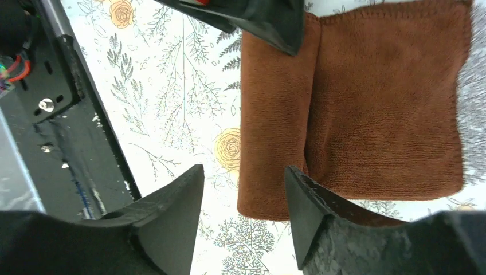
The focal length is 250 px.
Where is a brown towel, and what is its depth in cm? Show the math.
Pixel: (348, 105)
Edges: (241, 107), (455, 112)
Span in pixels = sqrt((455 - 241)**2 + (112 - 107)**2) = 214 px
Physical span ~ 15.7 cm
Distance = focal length * physical span / span in pixels = 250 * 15.7 / 214 = 18.3 cm
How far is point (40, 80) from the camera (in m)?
0.267
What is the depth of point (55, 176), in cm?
28.0
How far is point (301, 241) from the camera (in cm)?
10.6
